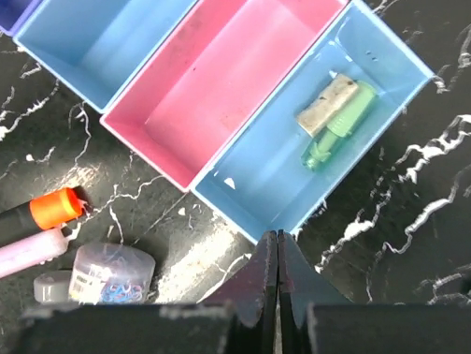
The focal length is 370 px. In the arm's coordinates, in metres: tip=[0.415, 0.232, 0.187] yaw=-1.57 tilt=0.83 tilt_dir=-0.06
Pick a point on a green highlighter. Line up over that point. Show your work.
Green highlighter: pixel (348, 118)
Where the gripper would land: (268, 207)
Offset right in the picture ~ 0.066 m
Offset up in the picture ~ 0.074 m
Picture right, in the arm's axes = (cos(yaw), sin(yaw)) = (cos(-1.57), sin(-1.57)) = (0.001, -1.000)
Picture up, in the arm's axes = (-sin(yaw), cos(yaw)) = (1.000, 0.001)
Move = offset right * picture right + offset up * picture up = 0.066 * (0.001, -1.000) + 0.074 * (1.000, 0.001) = (0.074, -0.066) m
Target = tip + move = (0.415, 0.232) + (0.074, -0.066) = (0.489, 0.166) m
Length of the move = sqrt(0.074**2 + (-0.066)**2) = 0.099 m
Already lined up (within 0.02 m)? 0.099 >= 0.02, so no
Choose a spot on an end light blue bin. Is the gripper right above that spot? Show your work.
End light blue bin: pixel (275, 194)
Where the gripper would land: (268, 207)
Offset right in the picture ~ 0.006 m
Offset up in the picture ~ 0.011 m
Picture right, in the arm's axes = (cos(yaw), sin(yaw)) = (cos(-1.57), sin(-1.57)) = (0.001, -1.000)
Picture up, in the arm's axes = (-sin(yaw), cos(yaw)) = (1.000, 0.001)
Move = offset right * picture right + offset up * picture up = 0.006 * (0.001, -1.000) + 0.011 * (1.000, 0.001) = (0.011, -0.006) m
Target = tip + move = (0.415, 0.232) + (0.011, -0.006) = (0.426, 0.226) m
Length of the move = sqrt(0.011**2 + (-0.006)**2) = 0.013 m
Lined up (within 0.02 m)? 0.013 < 0.02, so yes
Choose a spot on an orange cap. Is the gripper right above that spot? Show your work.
Orange cap: pixel (55, 208)
Where the gripper would land: (268, 207)
Offset right in the picture ~ -0.175 m
Offset up in the picture ~ 0.002 m
Picture right, in the arm's axes = (cos(yaw), sin(yaw)) = (cos(-1.57), sin(-1.57)) = (0.001, -1.000)
Picture up, in the arm's axes = (-sin(yaw), cos(yaw)) = (1.000, 0.001)
Move = offset right * picture right + offset up * picture up = -0.175 * (0.001, -1.000) + 0.002 * (1.000, 0.001) = (0.002, 0.175) m
Target = tip + move = (0.415, 0.232) + (0.002, 0.175) = (0.417, 0.407) m
Length of the move = sqrt(0.002**2 + 0.175**2) = 0.175 m
Lined up (within 0.02 m)? 0.175 >= 0.02, so no
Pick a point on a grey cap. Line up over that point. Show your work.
Grey cap: pixel (50, 287)
Where the gripper would land: (268, 207)
Offset right in the picture ~ -0.174 m
Offset up in the picture ~ -0.059 m
Picture right, in the arm's axes = (cos(yaw), sin(yaw)) = (cos(-1.57), sin(-1.57)) = (0.001, -1.000)
Picture up, in the arm's axes = (-sin(yaw), cos(yaw)) = (1.000, 0.001)
Move = offset right * picture right + offset up * picture up = -0.174 * (0.001, -1.000) + (-0.059) * (1.000, 0.001) = (-0.059, 0.174) m
Target = tip + move = (0.415, 0.232) + (-0.059, 0.174) = (0.356, 0.406) m
Length of the move = sqrt((-0.059)**2 + 0.174**2) = 0.184 m
Already lined up (within 0.02 m)? 0.184 >= 0.02, so no
